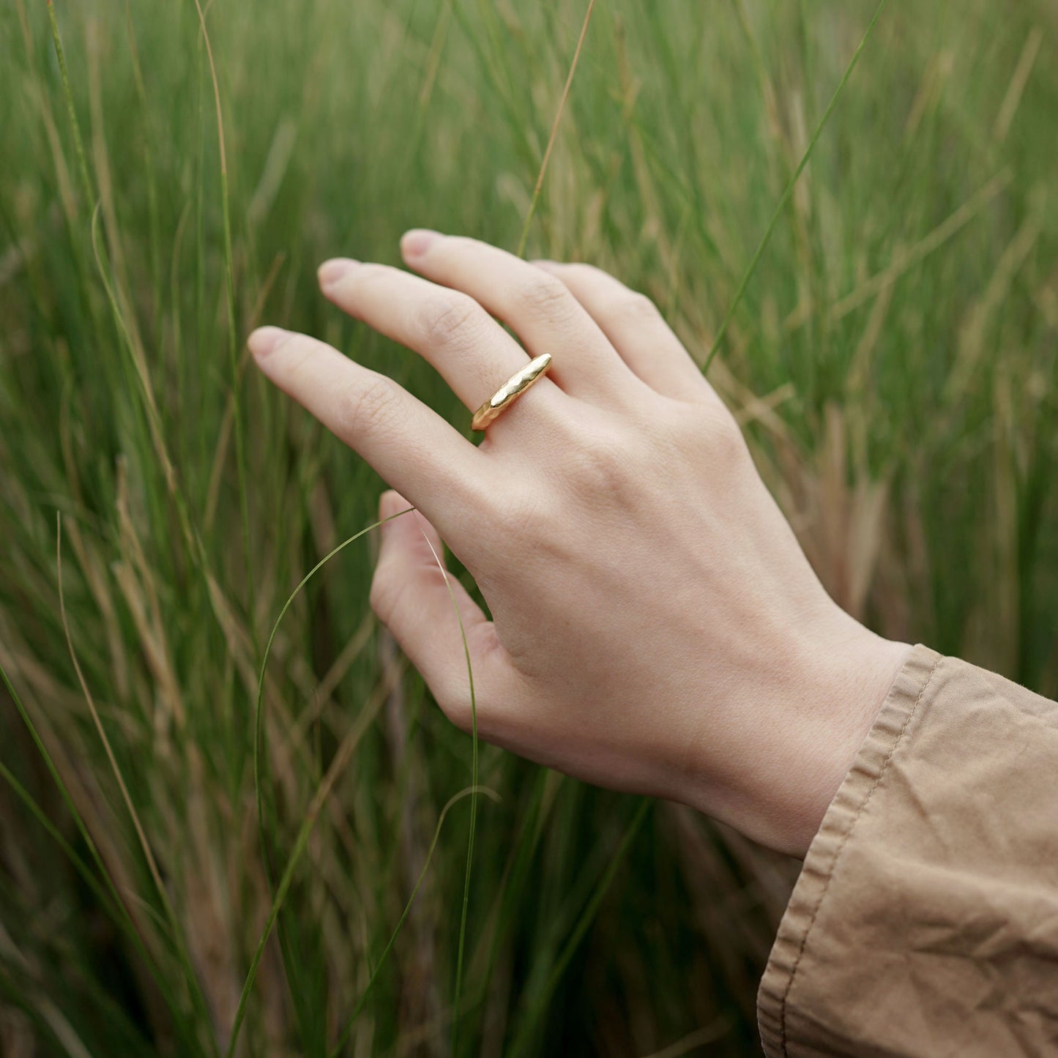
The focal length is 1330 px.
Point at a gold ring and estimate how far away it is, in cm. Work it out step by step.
Position in the image: (511, 390)
Endpoints: (470, 427), (550, 354)
Apparent span = sqrt((550 - 470)^2 + (427 - 354)^2) = 108 px
Real span: about 2.0 cm
Depth = focal length * real span / apparent span = 1330 * 2.0 / 108 = 24.6 cm
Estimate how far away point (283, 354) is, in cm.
25.9
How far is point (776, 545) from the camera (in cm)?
25.3
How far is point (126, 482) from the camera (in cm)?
28.0
